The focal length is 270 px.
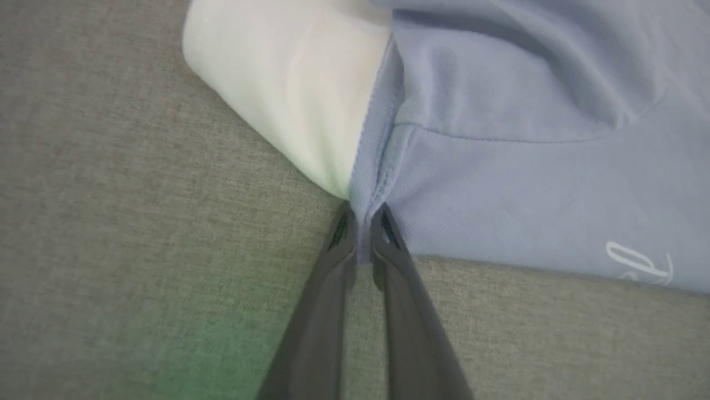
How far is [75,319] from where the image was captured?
0.260 feet

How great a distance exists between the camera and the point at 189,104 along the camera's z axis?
0.327 ft

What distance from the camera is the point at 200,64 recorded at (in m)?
0.098

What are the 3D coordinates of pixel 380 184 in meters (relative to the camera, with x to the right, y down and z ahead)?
(0.010, -0.002, 0.099)

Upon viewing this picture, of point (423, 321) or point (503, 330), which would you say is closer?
point (423, 321)

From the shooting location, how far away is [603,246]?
0.357 feet

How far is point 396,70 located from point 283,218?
0.072 m

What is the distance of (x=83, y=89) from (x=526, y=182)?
174 millimetres

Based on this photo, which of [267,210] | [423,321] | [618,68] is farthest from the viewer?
[618,68]

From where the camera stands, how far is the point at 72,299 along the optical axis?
0.080 meters

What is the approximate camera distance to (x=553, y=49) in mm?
111

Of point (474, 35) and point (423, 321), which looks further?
point (474, 35)

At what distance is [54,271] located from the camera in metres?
0.081

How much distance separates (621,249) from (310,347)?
0.135 metres

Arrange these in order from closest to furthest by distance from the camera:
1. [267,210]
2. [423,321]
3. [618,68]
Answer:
[423,321] → [267,210] → [618,68]

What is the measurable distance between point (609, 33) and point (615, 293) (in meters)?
0.115

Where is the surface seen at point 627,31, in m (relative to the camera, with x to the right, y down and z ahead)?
(0.121, -0.070, 0.111)

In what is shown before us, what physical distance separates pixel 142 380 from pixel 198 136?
8.1 centimetres

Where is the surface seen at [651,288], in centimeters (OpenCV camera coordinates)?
(14.1, 4.7, 11.9)

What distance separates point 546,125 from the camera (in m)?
0.113

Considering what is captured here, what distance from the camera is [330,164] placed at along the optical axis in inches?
3.86

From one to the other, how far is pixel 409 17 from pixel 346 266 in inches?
4.05

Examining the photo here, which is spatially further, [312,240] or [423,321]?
[312,240]
